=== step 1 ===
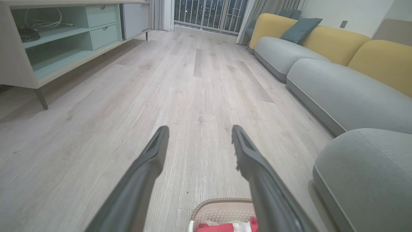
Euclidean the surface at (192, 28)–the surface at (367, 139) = 3733 mm
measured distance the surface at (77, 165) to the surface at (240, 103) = 1095 mm
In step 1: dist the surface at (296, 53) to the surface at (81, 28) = 1979 mm
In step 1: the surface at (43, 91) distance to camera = 990 mm
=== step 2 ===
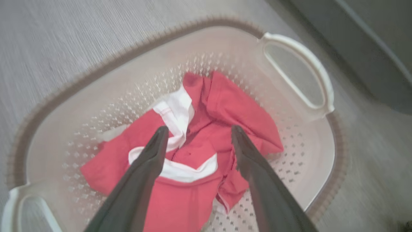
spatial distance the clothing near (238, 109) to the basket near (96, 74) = 194 mm
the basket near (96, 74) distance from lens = 157 mm
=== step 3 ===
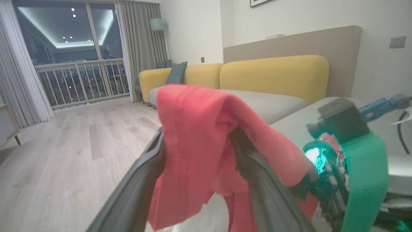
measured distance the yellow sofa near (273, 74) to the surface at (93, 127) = 2436 mm
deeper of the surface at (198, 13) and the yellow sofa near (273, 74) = the surface at (198, 13)
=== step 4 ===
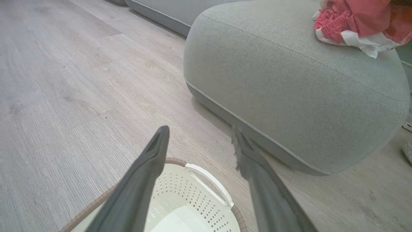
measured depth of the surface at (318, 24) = 348 mm
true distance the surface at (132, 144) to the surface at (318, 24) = 611 mm
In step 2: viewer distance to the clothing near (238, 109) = 254 mm
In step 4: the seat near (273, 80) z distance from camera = 381 mm
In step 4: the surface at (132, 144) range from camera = 516 mm
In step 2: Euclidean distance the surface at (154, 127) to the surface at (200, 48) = 130 mm
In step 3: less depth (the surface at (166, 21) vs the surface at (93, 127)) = the surface at (93, 127)
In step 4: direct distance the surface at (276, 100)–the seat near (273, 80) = 49 mm
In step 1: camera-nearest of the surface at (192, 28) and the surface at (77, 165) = the surface at (77, 165)
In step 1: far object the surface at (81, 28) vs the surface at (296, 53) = the surface at (296, 53)
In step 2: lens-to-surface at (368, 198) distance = 322 mm
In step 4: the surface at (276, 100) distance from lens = 394 mm
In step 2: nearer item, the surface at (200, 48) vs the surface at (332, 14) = the surface at (200, 48)
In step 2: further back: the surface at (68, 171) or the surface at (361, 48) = the surface at (361, 48)
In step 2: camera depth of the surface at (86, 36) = 348 mm
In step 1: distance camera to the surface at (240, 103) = 1297 mm
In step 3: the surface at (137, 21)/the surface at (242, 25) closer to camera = the surface at (242, 25)
